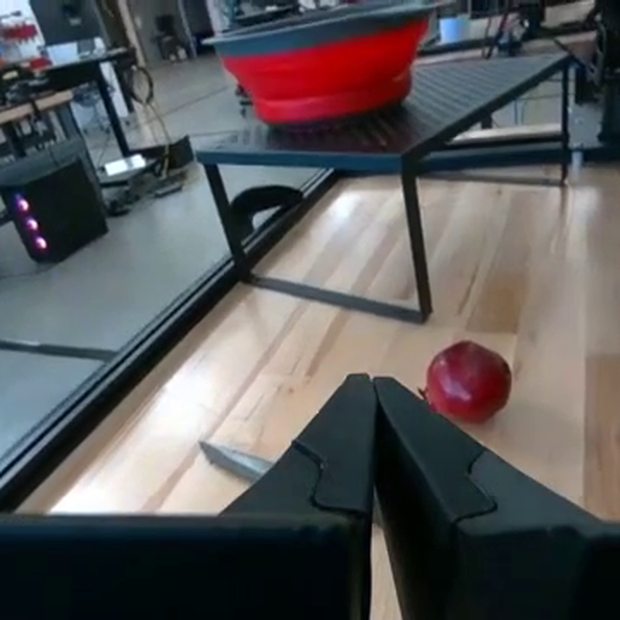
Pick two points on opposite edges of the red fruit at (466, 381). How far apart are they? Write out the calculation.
Real size ≈ 4.7 cm
Edge pixels: (430, 364), (506, 401)
Size in pixels = √((506 - 430)² + (401 - 364)²) = 85 px
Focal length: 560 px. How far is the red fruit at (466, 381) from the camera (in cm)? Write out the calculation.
Depth = focal length · real size / size in pixels = 560 · 4.7 / 85 = 31.0 cm
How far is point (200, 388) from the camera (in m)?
0.421
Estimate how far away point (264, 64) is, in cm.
42.3
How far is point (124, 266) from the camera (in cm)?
302.8
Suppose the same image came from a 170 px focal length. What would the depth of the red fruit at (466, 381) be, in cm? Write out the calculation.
Depth = focal length · real size / size in pixels = 170 · 4.7 / 85 = 9.4 cm
